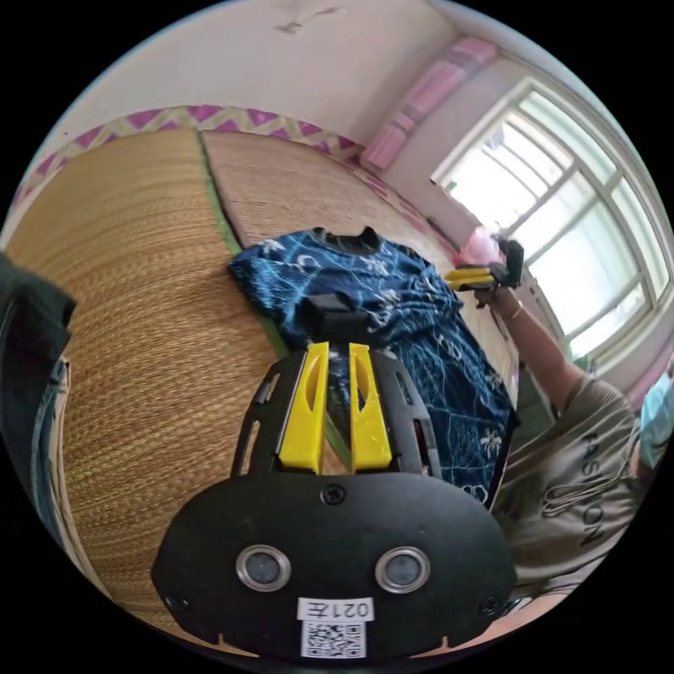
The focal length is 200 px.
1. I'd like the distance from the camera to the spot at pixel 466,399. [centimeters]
Its depth is about 36.8 centimetres.
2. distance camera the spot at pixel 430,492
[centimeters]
Maybe 4.4 centimetres.
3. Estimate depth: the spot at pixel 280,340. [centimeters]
About 22.6 centimetres.
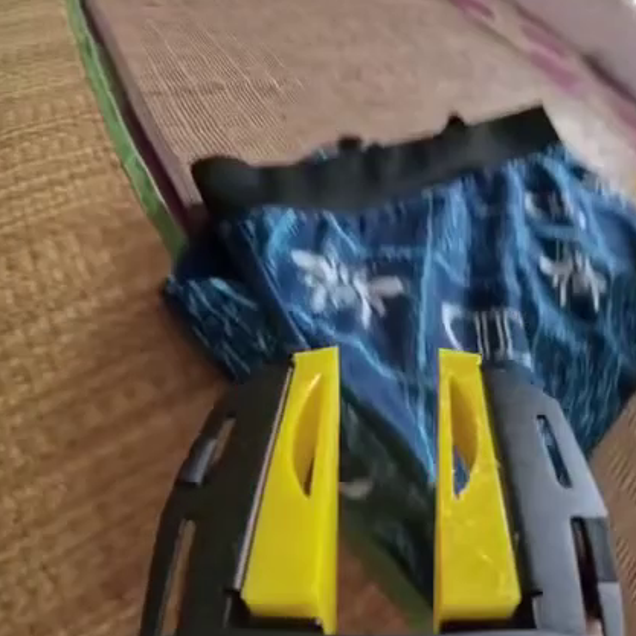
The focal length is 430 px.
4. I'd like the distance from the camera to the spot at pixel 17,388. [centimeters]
Its depth is about 20.4 centimetres.
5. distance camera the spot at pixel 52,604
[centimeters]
Maybe 15.6 centimetres.
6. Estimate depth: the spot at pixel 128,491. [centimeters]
About 19.5 centimetres.
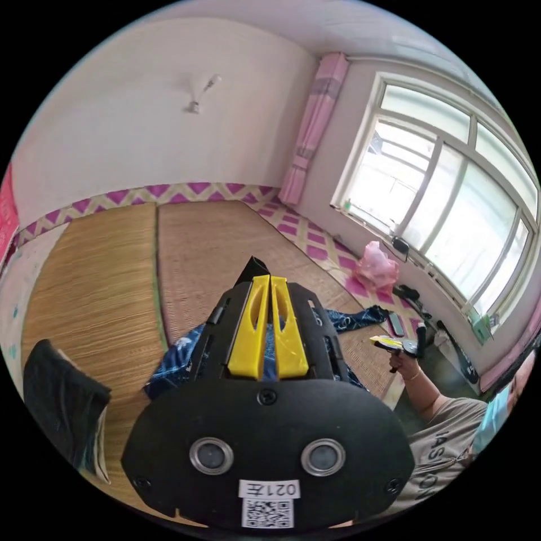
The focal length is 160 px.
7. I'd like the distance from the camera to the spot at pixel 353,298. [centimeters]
Its depth is about 85.5 centimetres.
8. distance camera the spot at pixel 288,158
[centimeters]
Maybe 162.2 centimetres.
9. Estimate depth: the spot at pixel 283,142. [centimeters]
About 143.5 centimetres.
